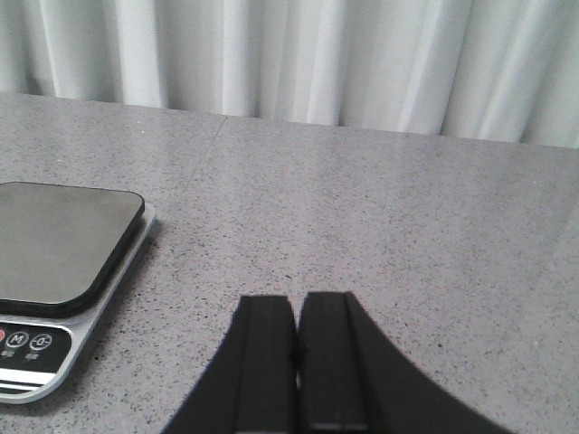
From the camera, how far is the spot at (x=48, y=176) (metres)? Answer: I'd say 0.485 metres.
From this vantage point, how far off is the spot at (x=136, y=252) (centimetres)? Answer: 36.0 centimetres, roughly.
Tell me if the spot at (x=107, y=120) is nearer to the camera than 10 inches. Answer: No
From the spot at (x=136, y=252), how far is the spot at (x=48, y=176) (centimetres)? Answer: Roughly 19.7 centimetres.
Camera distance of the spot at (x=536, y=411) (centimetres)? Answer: Its depth is about 28.4 centimetres.
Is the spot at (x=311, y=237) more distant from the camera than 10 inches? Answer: Yes
